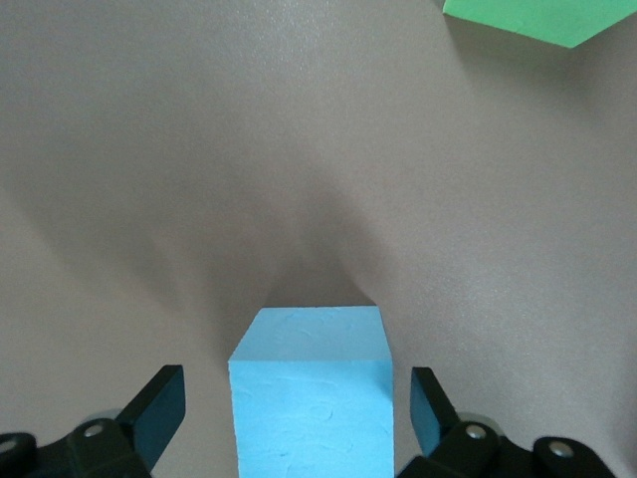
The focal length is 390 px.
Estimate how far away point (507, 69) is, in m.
0.17
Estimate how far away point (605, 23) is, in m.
0.14
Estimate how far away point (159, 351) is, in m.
0.21
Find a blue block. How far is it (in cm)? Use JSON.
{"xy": [313, 377], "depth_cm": 14.2}
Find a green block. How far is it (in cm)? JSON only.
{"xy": [560, 22], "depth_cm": 15.2}
